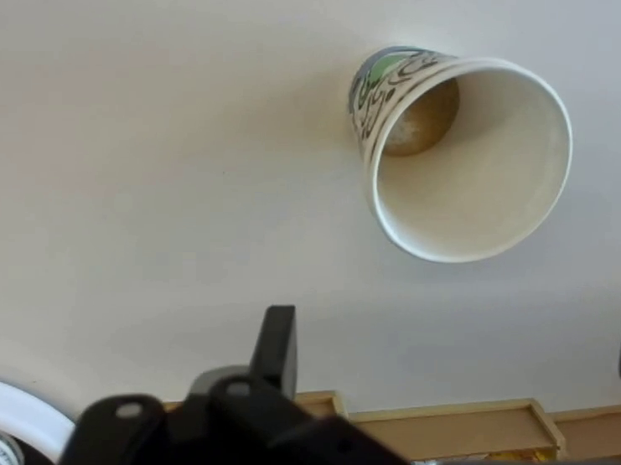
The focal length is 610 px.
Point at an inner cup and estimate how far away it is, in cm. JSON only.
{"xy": [494, 162], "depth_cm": 31.1}
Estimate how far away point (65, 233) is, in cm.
36.1
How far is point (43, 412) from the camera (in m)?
0.397
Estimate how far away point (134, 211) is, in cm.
36.3
